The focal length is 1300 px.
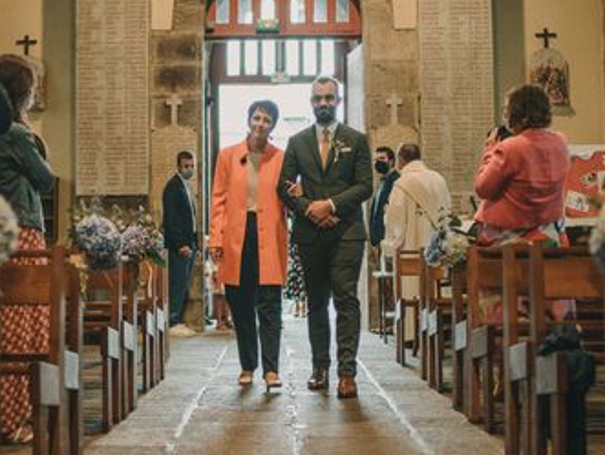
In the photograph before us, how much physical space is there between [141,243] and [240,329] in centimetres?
98

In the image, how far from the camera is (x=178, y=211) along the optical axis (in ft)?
40.0

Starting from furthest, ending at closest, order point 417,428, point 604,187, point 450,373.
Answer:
1. point 450,373
2. point 417,428
3. point 604,187

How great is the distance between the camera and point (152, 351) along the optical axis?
24.9 feet

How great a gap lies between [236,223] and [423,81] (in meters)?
5.96

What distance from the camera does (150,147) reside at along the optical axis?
1272 centimetres

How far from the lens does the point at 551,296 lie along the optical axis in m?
4.50

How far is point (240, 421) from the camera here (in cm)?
587

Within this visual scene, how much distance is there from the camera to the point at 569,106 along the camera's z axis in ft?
42.9

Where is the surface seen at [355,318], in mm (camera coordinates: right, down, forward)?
(277, 478, 6859)

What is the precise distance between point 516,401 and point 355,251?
200 centimetres

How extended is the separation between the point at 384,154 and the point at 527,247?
7.68 meters

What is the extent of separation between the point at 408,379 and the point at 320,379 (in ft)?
3.43

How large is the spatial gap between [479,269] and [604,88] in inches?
318

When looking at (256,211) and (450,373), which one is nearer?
(256,211)

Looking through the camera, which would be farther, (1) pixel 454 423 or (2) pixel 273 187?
(2) pixel 273 187

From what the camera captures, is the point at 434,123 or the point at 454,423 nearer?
the point at 454,423

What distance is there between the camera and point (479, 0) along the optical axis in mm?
12763

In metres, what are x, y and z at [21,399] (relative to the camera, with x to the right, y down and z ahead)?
(-1.17, 0.72, 5.41)

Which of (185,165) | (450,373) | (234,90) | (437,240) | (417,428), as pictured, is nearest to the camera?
(417,428)

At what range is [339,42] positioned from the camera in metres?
13.8

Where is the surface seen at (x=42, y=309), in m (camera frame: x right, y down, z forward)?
(-1.11, 0.35, 5.57)

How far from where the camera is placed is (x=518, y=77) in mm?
13096
